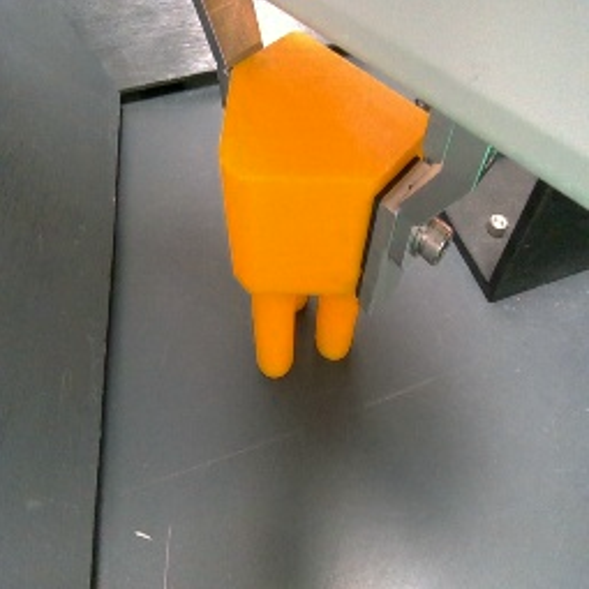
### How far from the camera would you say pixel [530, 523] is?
151 millimeters.

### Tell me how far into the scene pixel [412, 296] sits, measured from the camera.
206 millimeters.

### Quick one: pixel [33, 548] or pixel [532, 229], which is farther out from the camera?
Pixel [532, 229].

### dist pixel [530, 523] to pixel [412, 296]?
95 millimeters.

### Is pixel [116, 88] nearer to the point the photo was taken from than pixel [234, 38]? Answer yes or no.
No.

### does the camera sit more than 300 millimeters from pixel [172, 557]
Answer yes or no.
No.

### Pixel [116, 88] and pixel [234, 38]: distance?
214 millimeters.

